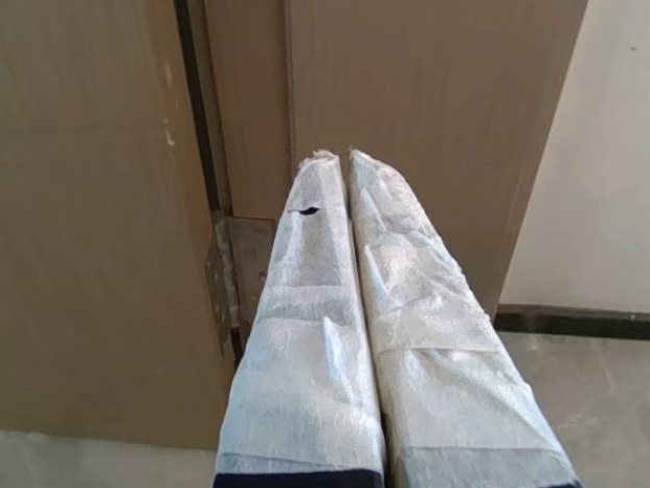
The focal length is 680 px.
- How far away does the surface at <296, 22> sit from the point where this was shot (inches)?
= 17.3
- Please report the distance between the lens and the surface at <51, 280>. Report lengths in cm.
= 57.5
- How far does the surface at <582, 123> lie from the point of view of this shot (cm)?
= 69.1
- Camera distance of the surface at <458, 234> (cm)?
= 58.1
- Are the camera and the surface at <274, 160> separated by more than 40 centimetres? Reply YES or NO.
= YES
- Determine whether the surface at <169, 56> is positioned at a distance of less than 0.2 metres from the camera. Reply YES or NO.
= NO
